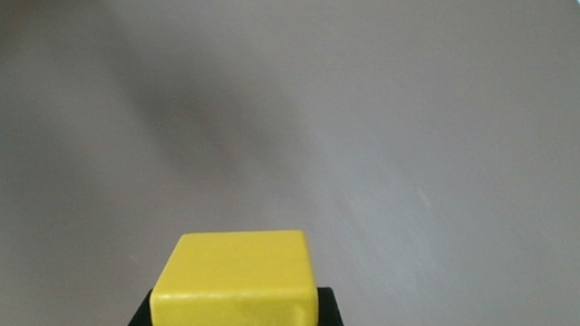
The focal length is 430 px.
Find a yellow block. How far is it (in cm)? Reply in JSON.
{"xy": [233, 299], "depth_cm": 12.5}
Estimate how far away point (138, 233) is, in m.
0.42
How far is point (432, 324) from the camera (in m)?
0.41
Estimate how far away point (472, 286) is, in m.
0.40
